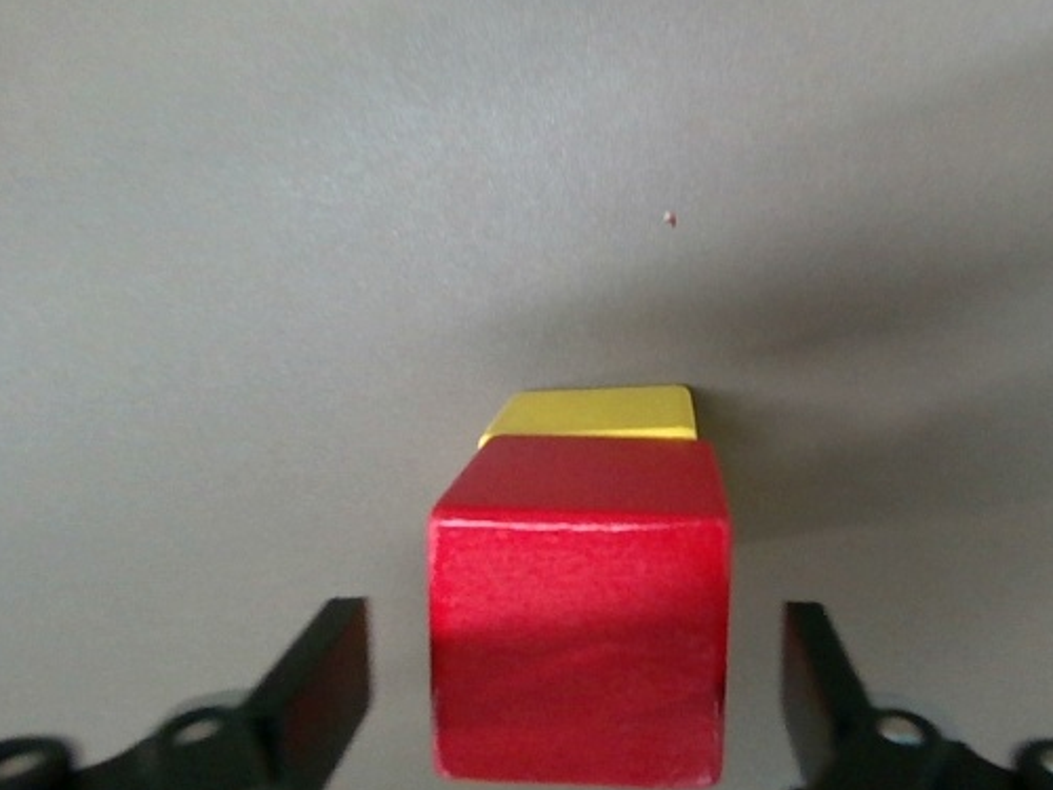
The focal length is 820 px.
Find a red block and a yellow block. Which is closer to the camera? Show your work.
Red block: at (582, 618), depth ≈ 13.5 cm
Yellow block: at (590, 416), depth ≈ 20.3 cm
Depths: 13.5 < 20.3
Answer: red block
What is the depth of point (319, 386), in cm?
23.1
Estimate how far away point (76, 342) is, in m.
0.231
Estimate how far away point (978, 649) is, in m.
0.238
